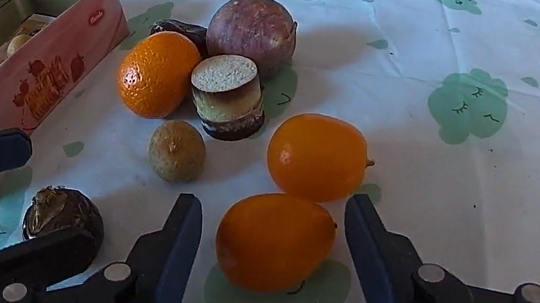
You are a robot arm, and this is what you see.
### Starting your eye at the small orange fruit @ (271,241) in the image and moving it to the small green-brown round fruit @ (176,145), does your gaze move left or right?
left

### In a horizontally flipped copy of this photo, is the small orange fruit @ (271,241) to the right or left of the small green-brown round fruit @ (176,145)?
left

